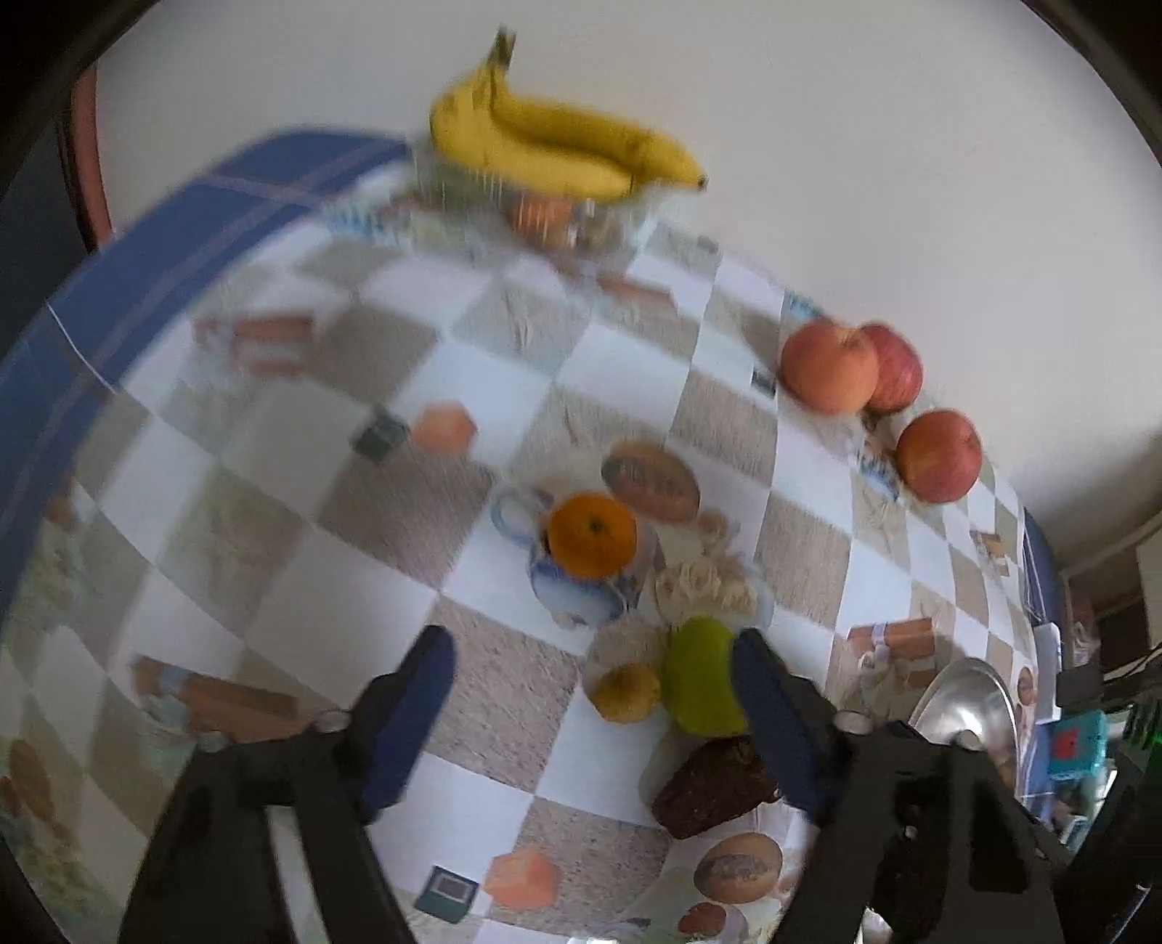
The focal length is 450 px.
Prompt: Please state which is smaller in reality, the orange near [590, 536] or the small yellow fruit near [627, 693].
Response: small yellow fruit

Prompt: left or right: which way does the steel bowl near [942, 712] go to reach the small yellow fruit near [627, 693]?
Response: left

Prompt: Which direction, right or left, gets the steel bowl near [942, 712] over to the orange near [590, 536]?
Response: left

Prompt: The steel bowl near [942, 712] is where the green fruit near [696, 673] has to end up. Which way does it move, left or right?
Response: right

Prompt: Which direction in the image, down or up, should the orange near [590, 536] be moved toward the steel bowl near [942, 712]?
Response: down

Prompt: The orange near [590, 536] remains still. In the picture, must the small yellow fruit near [627, 693] travel down or up to get to it?
Response: up

